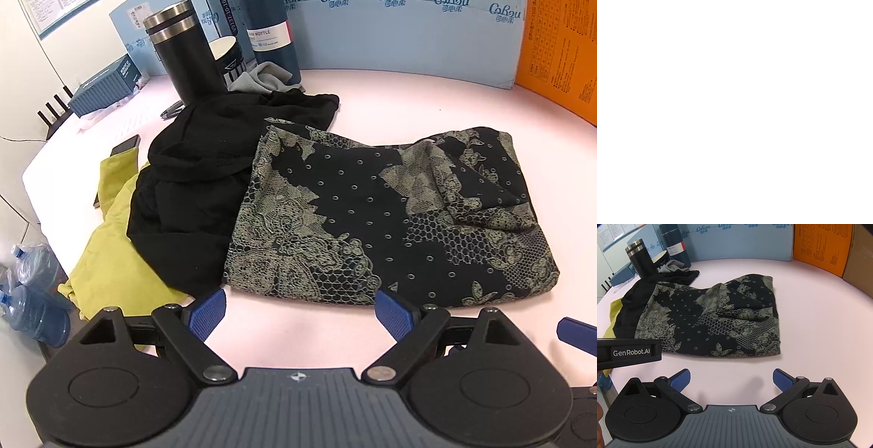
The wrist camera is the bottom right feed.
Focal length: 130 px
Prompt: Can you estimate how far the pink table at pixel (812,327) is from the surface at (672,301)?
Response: From the surface at (672,301) to the pink table at pixel (812,327) it is 12.4 inches.

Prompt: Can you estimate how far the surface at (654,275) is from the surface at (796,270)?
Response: From the surface at (796,270) to the surface at (654,275) it is 17.9 inches.

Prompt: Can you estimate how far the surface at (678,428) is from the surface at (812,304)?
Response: From the surface at (812,304) to the surface at (678,428) it is 11.9 inches.

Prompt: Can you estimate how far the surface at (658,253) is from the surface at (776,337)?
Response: From the surface at (776,337) to the surface at (658,253) it is 26.0 inches.

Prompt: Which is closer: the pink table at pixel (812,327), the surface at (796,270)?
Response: Comparing the pink table at pixel (812,327) with the surface at (796,270), the nearer to the camera is the pink table at pixel (812,327).

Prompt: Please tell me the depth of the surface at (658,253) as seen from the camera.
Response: The distance between the lens and the surface at (658,253) is 18.1 inches.

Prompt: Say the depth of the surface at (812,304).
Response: From the lens, the surface at (812,304) is about 9.3 inches away.

